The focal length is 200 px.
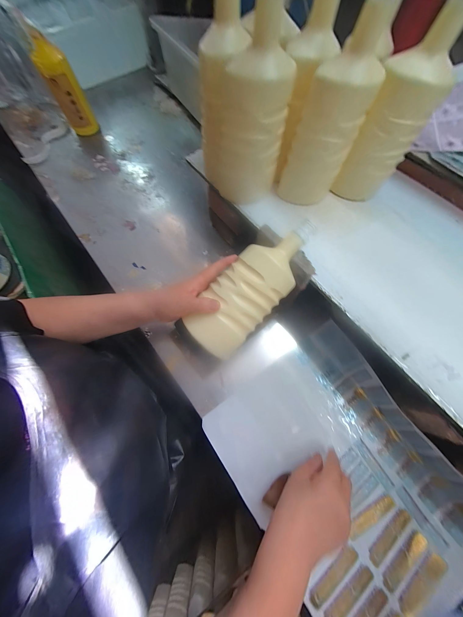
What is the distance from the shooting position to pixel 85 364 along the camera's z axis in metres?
0.268

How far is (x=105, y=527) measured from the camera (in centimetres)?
17.6

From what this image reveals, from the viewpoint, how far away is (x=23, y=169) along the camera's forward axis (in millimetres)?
1010

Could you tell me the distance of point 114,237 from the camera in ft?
1.658

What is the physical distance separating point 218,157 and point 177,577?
1.168 m

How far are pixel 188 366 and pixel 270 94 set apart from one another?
1.479 feet

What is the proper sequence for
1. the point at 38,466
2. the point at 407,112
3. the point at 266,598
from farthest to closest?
the point at 407,112 → the point at 266,598 → the point at 38,466

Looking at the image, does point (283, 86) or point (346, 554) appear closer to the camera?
point (283, 86)

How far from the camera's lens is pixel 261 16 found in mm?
224

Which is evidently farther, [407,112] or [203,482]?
[203,482]

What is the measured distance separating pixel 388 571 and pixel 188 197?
83.9 centimetres

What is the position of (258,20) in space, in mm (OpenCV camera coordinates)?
(30, -324, 225)

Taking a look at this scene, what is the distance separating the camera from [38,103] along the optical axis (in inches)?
24.40

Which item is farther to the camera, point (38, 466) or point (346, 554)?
point (346, 554)

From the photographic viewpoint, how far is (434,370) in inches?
11.26

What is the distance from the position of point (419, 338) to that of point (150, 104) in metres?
0.995

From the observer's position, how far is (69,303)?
32.1 cm

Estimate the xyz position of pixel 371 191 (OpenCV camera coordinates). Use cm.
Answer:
(28.0, -23.4, 40.3)

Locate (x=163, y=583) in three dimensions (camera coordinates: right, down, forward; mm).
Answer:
(-225, 913, 668)

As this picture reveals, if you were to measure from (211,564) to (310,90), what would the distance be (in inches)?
45.03

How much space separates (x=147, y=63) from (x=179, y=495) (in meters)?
1.680

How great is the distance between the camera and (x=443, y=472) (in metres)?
0.324

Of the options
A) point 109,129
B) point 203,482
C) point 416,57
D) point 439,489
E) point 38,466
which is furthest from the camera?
point 203,482
